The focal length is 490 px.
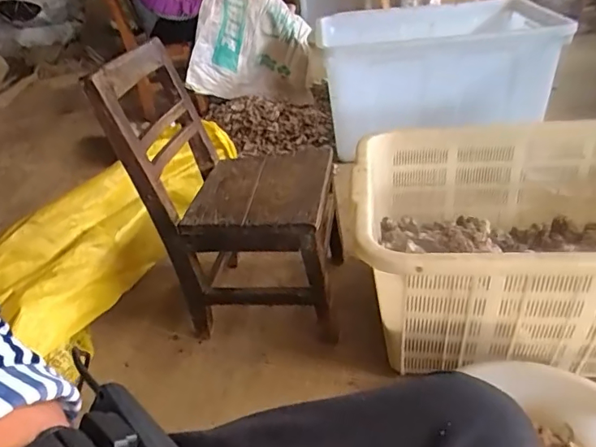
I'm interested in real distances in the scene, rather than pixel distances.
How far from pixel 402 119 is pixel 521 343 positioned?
2.848 ft

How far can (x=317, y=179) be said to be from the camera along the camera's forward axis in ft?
2.797

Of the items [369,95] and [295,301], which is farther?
[369,95]

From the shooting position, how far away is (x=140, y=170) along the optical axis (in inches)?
30.15

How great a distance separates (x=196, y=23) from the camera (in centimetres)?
167.9

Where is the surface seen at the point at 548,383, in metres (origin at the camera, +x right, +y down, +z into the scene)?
(0.351, 0.224, 0.688)

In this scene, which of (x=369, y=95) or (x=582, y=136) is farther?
(x=369, y=95)

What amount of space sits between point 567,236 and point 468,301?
43.0 centimetres

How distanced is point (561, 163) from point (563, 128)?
0.244 ft

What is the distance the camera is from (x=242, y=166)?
0.952 meters

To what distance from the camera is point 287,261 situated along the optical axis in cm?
109.9

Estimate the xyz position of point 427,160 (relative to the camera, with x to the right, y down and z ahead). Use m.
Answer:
(0.259, -0.126, 0.984)

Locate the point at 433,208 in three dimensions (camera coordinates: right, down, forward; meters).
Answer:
(0.287, -0.032, 1.044)

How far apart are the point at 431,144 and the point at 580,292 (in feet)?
1.368

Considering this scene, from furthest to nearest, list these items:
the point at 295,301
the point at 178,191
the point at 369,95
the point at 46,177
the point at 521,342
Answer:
1. the point at 46,177
2. the point at 369,95
3. the point at 178,191
4. the point at 295,301
5. the point at 521,342

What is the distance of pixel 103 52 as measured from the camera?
263.3cm

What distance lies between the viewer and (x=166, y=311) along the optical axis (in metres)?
1.007

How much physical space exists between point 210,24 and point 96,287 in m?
1.117

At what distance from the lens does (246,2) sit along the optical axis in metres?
1.672

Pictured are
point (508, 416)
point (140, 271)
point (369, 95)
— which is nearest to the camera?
point (508, 416)

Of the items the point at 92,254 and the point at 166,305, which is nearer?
the point at 92,254

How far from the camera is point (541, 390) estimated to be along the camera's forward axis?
698 millimetres

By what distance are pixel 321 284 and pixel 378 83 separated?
71.0 cm
